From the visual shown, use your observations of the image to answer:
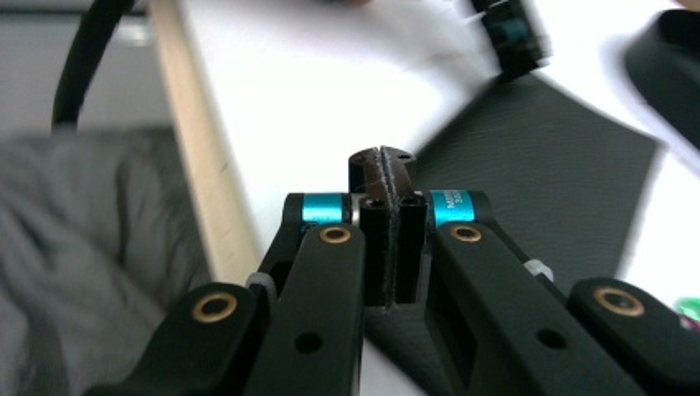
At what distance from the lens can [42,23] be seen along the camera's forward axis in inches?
43.13

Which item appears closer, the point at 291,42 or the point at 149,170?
the point at 291,42

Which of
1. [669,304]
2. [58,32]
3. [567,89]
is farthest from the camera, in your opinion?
[58,32]

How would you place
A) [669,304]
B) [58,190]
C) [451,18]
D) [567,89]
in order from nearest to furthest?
[669,304], [58,190], [567,89], [451,18]

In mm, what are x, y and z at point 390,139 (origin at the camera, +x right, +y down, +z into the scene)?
(21, -30, 183)

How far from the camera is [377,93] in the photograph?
0.663ft

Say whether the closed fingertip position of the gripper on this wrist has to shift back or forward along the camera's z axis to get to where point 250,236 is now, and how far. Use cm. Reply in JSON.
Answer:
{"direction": "forward", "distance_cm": 2.7}

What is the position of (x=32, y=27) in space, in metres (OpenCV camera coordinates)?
(-0.960, -0.515, 1.080)

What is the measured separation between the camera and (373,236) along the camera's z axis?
87mm

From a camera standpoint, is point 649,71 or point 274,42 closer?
point 274,42

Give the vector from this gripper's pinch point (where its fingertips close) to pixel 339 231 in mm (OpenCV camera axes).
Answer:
(-11, 1, -35)

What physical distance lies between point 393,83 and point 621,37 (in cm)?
25.3

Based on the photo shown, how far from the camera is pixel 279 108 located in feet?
0.59

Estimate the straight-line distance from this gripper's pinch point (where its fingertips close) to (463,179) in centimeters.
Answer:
7.7

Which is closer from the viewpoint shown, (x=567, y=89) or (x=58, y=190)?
(x=58, y=190)

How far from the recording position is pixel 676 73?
235 mm

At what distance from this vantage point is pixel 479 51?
0.827 ft

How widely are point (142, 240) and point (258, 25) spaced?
0.15 meters

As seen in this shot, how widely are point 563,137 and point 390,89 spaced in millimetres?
100

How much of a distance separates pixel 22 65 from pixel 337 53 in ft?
4.03

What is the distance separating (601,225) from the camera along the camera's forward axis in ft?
0.57

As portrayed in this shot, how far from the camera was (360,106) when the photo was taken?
0.19 m

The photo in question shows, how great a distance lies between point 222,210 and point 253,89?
0.07m

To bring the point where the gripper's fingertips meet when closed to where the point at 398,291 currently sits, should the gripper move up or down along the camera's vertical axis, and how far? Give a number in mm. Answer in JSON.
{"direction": "down", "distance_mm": 18}

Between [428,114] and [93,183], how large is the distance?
8.56 inches

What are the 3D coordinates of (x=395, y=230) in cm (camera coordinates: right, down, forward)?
(1.1, 0.8, 8.6)

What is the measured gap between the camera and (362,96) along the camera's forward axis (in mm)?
198
